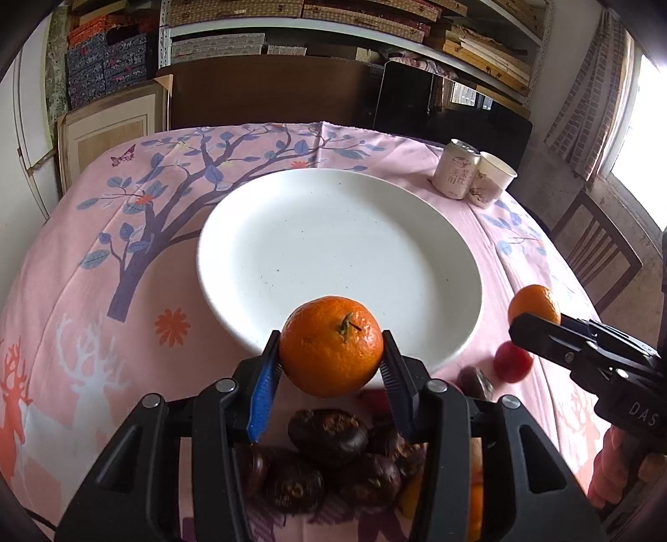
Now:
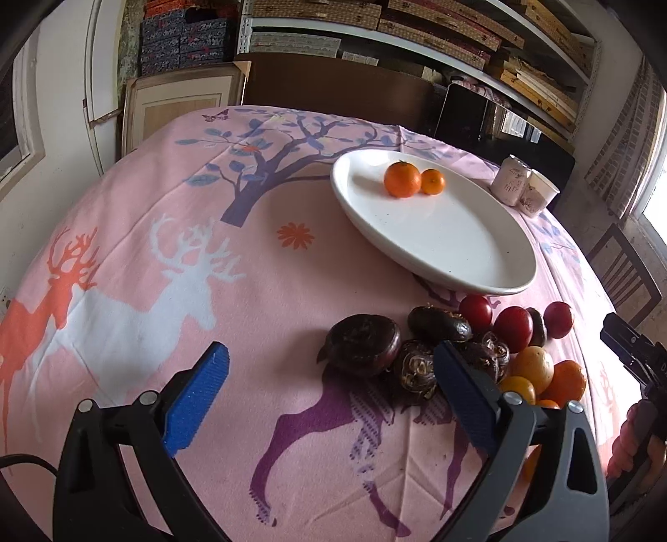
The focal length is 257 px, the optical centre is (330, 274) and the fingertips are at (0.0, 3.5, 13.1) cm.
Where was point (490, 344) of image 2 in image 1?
[394, 447]
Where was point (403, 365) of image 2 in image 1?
[275, 489]
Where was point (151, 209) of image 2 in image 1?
[55, 307]
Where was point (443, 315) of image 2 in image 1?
[323, 435]
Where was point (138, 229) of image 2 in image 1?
[47, 334]
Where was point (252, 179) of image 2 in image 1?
[137, 249]
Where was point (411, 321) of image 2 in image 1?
[290, 432]
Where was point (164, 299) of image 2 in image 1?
[78, 414]
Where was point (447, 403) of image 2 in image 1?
[345, 502]
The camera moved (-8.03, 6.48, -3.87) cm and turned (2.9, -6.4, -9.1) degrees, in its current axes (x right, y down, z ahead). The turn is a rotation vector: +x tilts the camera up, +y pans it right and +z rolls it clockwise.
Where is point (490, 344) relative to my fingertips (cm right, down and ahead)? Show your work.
Match in image 1: (394, 447)
Lens distortion: too large to triangulate
Estimated depth ≈ 16.0 cm
Right of the camera ≈ 12.0 cm
Down from the camera ≈ 5.2 cm
From the fingertips = (right, down, depth) − fingertips = (12.0, 5.2, 16.0) − (0.0, 3.5, 13.1) = (12.0, 1.7, 2.9) cm
Is that point where the fingertips would close? no
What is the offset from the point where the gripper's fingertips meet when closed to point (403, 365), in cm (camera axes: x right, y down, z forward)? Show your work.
Match in image 1: (275, 489)
Lens distortion: too large to triangulate
Estimated depth ≈ 13.9 cm
Right of the camera ≈ 4.3 cm
Down from the camera ≈ 5.3 cm
From the fingertips = (right, down, depth) − fingertips = (4.3, 5.3, 13.9) − (0.0, 3.5, 13.1) = (4.3, 1.8, 0.8) cm
Is that point where the fingertips would close? no
